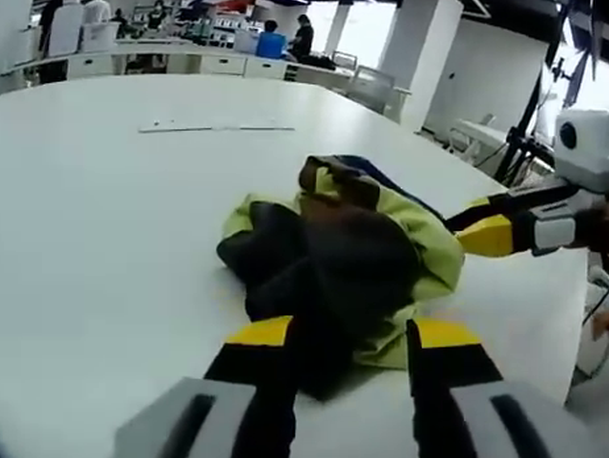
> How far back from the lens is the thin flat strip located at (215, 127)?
1.4 ft
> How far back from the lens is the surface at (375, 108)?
8.4 ft
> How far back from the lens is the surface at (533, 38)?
8.5 ft
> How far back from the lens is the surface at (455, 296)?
0.7 ft
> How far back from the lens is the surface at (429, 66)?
11.8 ft
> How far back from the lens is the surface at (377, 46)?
14.9 ft
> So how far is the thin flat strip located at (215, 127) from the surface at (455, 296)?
1.4 ft
